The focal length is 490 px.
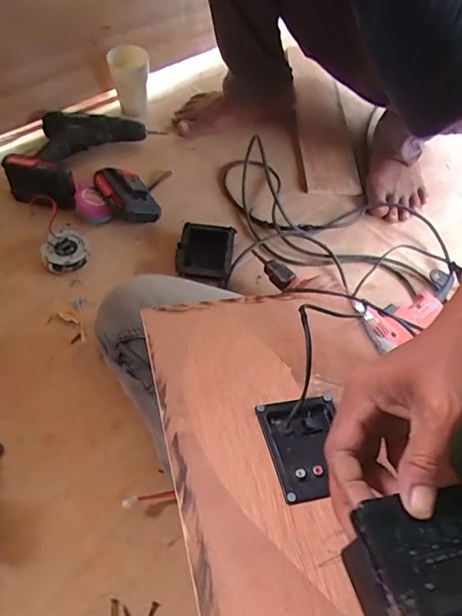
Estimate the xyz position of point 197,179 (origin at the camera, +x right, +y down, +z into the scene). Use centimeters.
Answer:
(-6.1, -23.1, 87.3)

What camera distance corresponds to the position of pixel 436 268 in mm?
774

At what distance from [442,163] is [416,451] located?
771mm

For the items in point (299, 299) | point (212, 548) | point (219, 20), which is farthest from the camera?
point (219, 20)

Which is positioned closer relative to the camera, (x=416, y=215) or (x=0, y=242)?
(x=0, y=242)

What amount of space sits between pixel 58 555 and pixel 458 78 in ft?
2.019

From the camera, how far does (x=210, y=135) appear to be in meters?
0.913

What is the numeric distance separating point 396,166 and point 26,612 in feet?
2.706

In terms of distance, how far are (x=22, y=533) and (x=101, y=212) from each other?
45.7 centimetres

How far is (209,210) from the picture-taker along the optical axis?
0.829 meters

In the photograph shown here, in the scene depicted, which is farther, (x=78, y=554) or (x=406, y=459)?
(x=78, y=554)

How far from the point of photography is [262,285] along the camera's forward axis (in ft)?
2.484

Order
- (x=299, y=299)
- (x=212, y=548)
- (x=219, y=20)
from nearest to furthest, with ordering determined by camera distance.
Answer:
(x=212, y=548) → (x=299, y=299) → (x=219, y=20)

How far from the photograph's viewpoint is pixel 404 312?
2.300 feet

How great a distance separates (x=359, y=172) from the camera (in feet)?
2.908

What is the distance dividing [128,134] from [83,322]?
38.4cm

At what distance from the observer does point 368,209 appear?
0.838 metres

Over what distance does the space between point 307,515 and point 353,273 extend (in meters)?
0.466

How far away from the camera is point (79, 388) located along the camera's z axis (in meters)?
0.633

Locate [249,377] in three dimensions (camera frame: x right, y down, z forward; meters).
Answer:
(0.018, 0.068, 0.477)

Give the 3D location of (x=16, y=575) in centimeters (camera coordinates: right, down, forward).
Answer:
(-22.2, 27.7, 50.3)

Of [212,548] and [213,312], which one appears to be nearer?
[212,548]

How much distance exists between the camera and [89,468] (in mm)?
575
